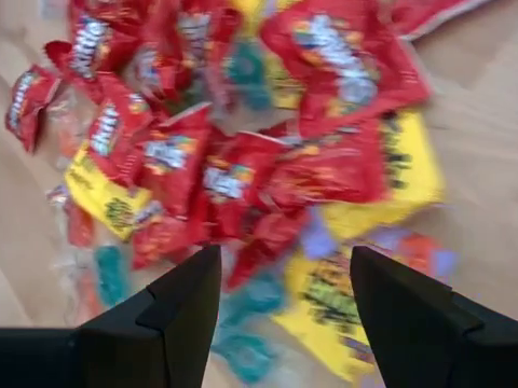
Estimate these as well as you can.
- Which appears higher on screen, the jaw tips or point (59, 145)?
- point (59, 145)
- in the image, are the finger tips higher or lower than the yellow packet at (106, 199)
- lower
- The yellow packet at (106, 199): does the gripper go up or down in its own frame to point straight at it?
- down
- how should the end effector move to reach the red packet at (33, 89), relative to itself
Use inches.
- left by 8.7 inches; up by 1.4 inches; forward by 9.7 inches
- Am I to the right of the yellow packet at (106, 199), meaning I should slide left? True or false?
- true
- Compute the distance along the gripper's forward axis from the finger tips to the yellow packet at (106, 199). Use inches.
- 5.8 inches
